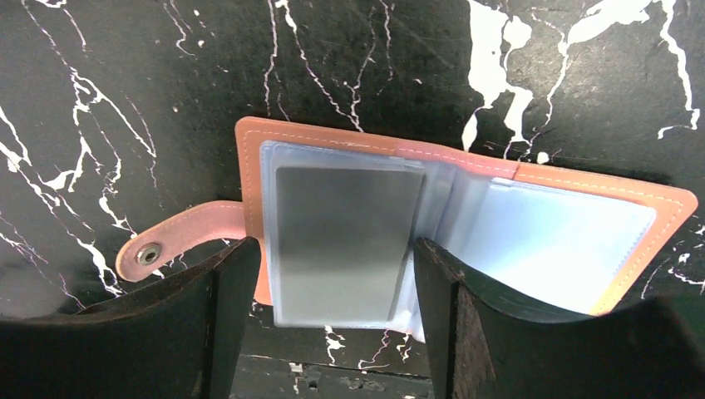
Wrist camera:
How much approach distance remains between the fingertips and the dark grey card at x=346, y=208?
0.008 m

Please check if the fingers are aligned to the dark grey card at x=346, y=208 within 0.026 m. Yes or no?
yes

